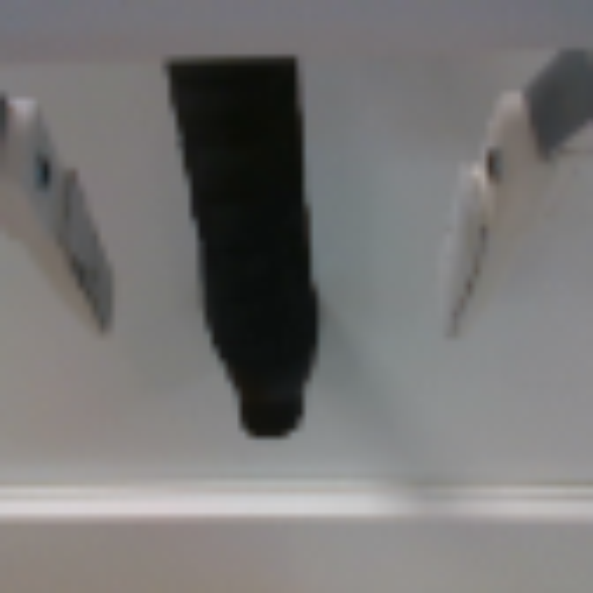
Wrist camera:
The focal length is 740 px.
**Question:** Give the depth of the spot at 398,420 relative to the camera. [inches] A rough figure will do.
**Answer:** 13in

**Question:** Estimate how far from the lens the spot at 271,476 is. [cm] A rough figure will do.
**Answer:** 35cm

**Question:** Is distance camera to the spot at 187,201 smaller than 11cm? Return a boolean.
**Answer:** False

